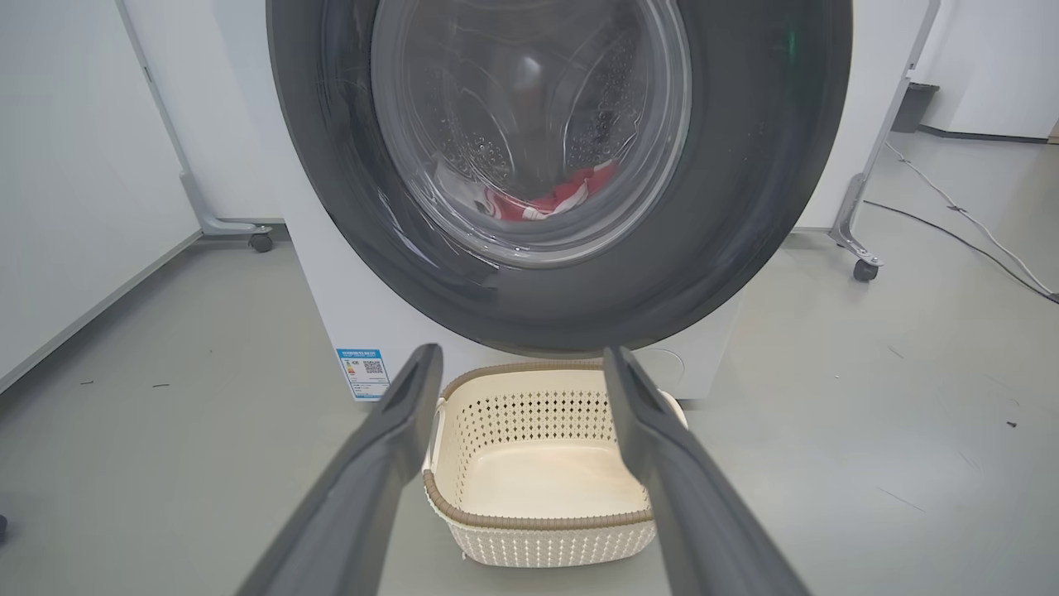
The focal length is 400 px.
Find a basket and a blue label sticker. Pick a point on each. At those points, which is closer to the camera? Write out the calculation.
Basket: pixel (534, 493), depth: about 50.8 cm
Blue label sticker: pixel (361, 361), depth: about 57.5 cm
Compare the depths: 50.8 < 57.5
Answer: basket
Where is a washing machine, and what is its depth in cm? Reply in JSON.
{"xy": [546, 158], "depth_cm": 47.2}
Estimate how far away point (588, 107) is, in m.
0.424
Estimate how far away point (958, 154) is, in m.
1.892
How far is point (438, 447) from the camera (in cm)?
41.9
